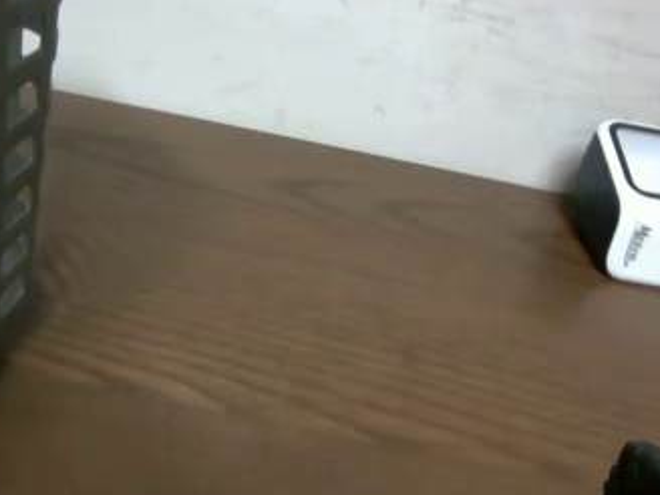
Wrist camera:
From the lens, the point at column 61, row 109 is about 0.57 m away.
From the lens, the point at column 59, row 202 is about 0.44 m away.
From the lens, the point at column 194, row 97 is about 0.61 m away.
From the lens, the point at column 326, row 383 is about 0.35 m away.
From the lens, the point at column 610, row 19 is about 0.55 m away.
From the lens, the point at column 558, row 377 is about 0.39 m away.
